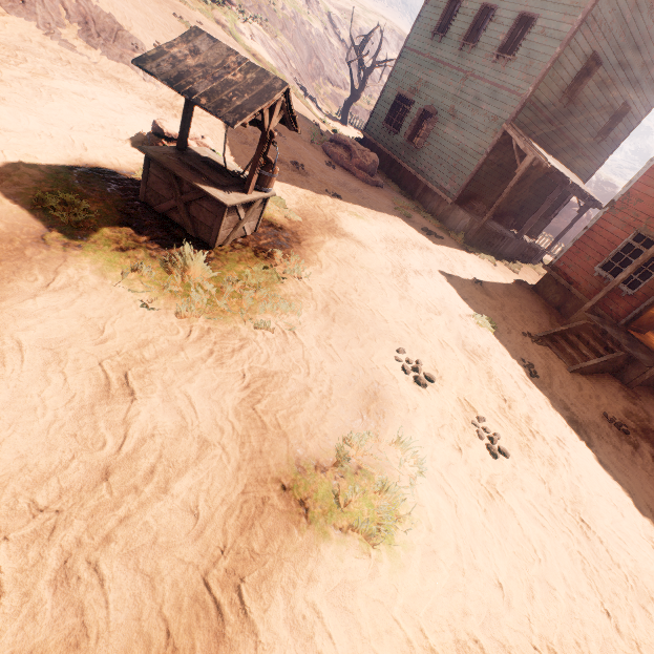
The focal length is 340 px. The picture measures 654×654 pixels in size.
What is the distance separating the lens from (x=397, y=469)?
11.1 feet

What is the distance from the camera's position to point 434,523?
10.5 ft

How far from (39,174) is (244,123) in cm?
301

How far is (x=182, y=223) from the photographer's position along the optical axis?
5.15m

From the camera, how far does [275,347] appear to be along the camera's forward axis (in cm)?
410

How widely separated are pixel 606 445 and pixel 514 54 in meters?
13.6

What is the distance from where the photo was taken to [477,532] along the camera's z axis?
3395 millimetres

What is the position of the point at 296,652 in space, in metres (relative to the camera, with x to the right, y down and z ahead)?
(-0.19, 2.04, 2.11)

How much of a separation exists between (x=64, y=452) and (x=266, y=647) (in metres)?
1.86

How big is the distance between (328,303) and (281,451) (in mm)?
2735

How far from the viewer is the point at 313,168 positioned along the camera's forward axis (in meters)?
11.8

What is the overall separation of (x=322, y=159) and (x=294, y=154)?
79.7 inches

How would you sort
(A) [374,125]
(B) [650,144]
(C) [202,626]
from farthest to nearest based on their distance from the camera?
(B) [650,144] → (A) [374,125] → (C) [202,626]

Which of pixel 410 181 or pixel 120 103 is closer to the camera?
pixel 120 103

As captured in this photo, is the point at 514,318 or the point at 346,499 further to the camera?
the point at 514,318

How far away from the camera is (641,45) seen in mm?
12228

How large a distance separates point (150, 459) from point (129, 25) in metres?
13.0

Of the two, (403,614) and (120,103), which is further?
(120,103)

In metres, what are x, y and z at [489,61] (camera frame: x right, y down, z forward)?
(6.29, -10.25, 12.90)

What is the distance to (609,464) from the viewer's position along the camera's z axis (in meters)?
5.59

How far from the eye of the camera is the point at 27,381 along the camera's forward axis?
2.64 m

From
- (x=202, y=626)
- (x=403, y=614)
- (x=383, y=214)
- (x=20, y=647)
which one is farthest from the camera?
(x=383, y=214)

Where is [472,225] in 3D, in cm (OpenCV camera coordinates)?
(581, -405, 1328)
